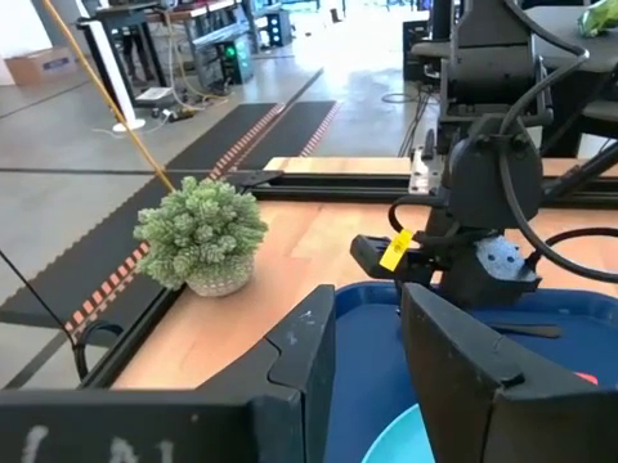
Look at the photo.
As far as I can tell, the surface at (x=174, y=345) is 0.491 meters from the camera.
The extra depth of the surface at (x=339, y=67) over the surface at (x=511, y=122) is 4.435 meters.
Between the surface at (x=205, y=337) and the surface at (x=466, y=419), the one lying at greater depth is the surface at (x=205, y=337).
Between the surface at (x=339, y=67) and the surface at (x=205, y=337), the distance is 4.671 meters.
Along the camera's viewing axis, the surface at (x=582, y=34) is 0.865 meters out.
The Euclidean distance from the surface at (x=466, y=419) to the surface at (x=582, y=34) measures 1.082 meters.
